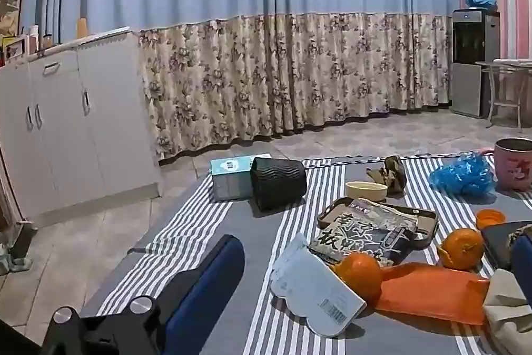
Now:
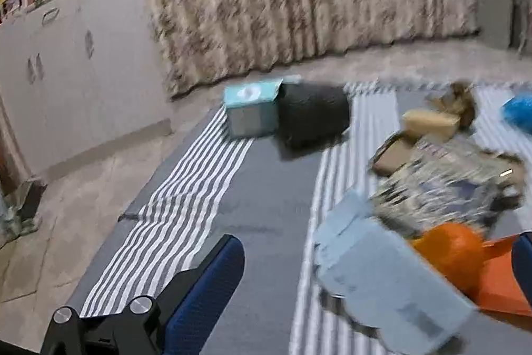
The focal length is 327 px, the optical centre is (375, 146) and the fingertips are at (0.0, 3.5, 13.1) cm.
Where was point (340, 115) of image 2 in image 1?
[298, 184]
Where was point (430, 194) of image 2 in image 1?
[354, 237]
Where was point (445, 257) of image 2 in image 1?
[348, 270]
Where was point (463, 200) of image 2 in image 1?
[378, 241]
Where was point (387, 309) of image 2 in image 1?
[311, 304]
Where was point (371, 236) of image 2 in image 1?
[303, 259]
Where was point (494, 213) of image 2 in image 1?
[401, 251]
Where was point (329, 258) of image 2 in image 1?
[278, 275]
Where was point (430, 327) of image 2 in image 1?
[339, 316]
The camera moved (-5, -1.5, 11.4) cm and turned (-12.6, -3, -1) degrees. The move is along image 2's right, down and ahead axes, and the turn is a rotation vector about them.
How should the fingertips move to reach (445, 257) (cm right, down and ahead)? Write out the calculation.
Same point in image 1: (348, 270)
Lens distortion: too large to triangulate
Depth by eye ~ 17.5 cm
Right of the camera ~ 4.0 cm
Down from the camera ~ 6.3 cm
Offset = (right, down, depth) - fingertips = (4.0, 6.3, 17.5) - (0.0, 3.5, 13.1) = (4.0, 2.8, 4.4) cm
If I closed now, would that point be between the fingertips? no
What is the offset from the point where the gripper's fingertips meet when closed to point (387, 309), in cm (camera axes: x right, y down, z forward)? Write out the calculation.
Same point in image 1: (311, 304)
Lens distortion: too large to triangulate
Depth by eye ~ 16.9 cm
Right of the camera ~ 0.7 cm
Down from the camera ~ 9.3 cm
Offset = (right, down, depth) - fingertips = (0.7, 9.3, 16.9) - (0.0, 3.5, 13.1) = (0.7, 5.8, 3.8) cm
If I closed now, would that point be between the fingertips? no
